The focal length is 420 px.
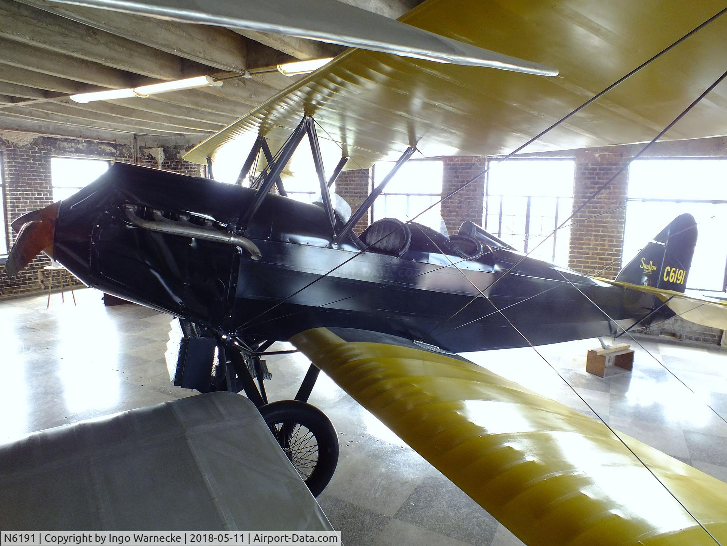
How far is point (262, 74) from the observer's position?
4.09 meters

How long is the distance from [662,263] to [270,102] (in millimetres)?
4181

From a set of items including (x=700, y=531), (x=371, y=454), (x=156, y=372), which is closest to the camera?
(x=700, y=531)

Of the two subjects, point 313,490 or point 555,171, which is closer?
point 313,490

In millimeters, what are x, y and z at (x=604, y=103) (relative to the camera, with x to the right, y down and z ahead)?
(1155, -810, 2002)

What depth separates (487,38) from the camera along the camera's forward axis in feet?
4.29

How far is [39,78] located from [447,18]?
199 inches

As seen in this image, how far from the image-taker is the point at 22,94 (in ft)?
16.0

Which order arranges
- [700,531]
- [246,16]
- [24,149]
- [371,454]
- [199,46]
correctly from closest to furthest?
[246,16] < [700,531] < [371,454] < [199,46] < [24,149]

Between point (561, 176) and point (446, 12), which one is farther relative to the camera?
point (561, 176)

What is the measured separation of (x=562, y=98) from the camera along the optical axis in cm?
189

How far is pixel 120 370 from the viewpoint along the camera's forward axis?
412 centimetres

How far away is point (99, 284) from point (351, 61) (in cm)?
177

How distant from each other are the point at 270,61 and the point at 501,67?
129 inches

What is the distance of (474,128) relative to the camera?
8.50 ft

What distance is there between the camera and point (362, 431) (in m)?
3.14

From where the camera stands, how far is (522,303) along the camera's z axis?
3.30 metres

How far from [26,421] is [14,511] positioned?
2.68m

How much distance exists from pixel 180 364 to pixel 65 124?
7825 mm

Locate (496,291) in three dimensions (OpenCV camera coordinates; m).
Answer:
(1.01, 0.14, 3.17)

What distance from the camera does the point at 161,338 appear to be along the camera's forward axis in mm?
5242

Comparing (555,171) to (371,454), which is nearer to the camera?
(371,454)

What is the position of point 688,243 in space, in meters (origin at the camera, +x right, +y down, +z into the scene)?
(3.30, -0.30, 4.25)
